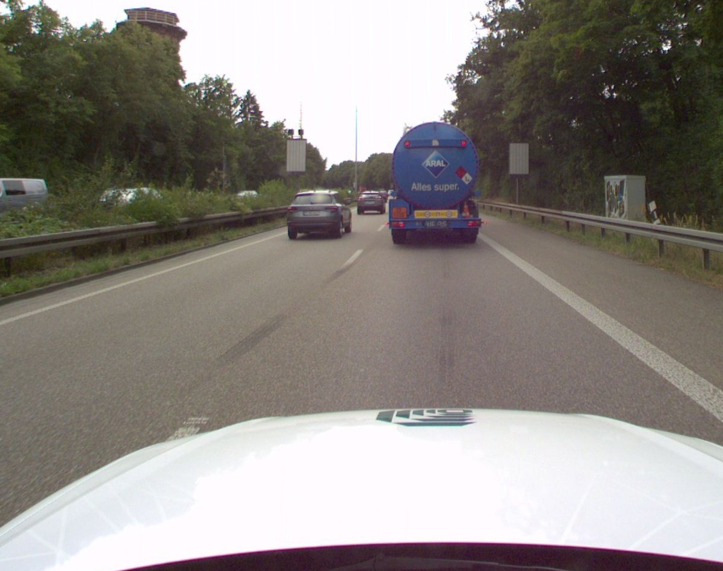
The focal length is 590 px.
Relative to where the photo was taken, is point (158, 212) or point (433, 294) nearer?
point (433, 294)

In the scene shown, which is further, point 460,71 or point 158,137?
point 158,137

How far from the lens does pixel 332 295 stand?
8628 mm

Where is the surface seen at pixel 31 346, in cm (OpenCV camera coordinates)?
(-319, 53, 628)

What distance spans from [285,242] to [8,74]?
67.7 ft

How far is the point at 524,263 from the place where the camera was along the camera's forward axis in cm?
1165

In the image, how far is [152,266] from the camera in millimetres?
13181

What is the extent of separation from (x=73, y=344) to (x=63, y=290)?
412cm

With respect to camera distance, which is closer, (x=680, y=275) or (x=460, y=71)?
(x=680, y=275)

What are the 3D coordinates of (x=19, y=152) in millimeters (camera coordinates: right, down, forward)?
(-21077, -8305, 37889)

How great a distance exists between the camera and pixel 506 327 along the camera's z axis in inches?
251

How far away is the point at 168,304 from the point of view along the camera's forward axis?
8386 mm

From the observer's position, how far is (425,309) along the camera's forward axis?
741 centimetres

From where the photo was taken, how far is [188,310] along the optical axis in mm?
7839

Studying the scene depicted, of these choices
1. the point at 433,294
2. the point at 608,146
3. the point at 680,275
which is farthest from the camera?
the point at 608,146

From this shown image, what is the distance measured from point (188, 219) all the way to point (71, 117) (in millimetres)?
27157

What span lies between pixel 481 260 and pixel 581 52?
9.31 meters

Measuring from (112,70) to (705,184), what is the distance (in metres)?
42.7

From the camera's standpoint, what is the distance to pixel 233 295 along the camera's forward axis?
8.86 metres

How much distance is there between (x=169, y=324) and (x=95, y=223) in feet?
25.5

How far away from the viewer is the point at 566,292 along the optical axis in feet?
27.3

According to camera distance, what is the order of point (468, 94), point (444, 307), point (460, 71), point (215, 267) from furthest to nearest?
point (468, 94), point (460, 71), point (215, 267), point (444, 307)

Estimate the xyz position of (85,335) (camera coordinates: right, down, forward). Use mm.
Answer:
(-2892, 474, 6722)
